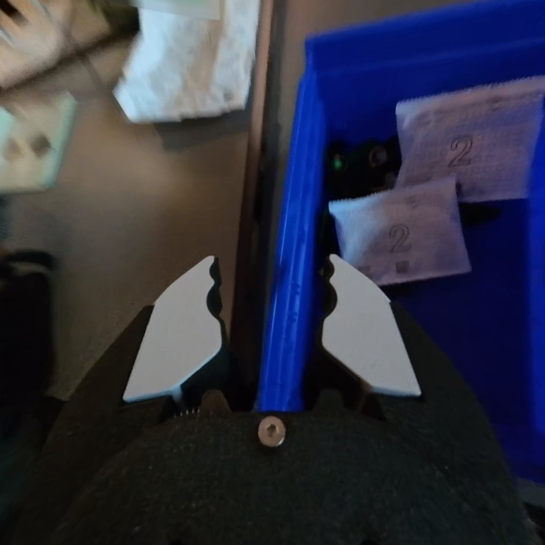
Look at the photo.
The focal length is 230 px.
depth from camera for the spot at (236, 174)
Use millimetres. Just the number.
264

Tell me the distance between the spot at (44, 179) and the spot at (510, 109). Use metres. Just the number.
0.609

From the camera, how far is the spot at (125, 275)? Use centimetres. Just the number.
29.3

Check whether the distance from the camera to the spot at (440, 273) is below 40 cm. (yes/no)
Yes

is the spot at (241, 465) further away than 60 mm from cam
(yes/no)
No

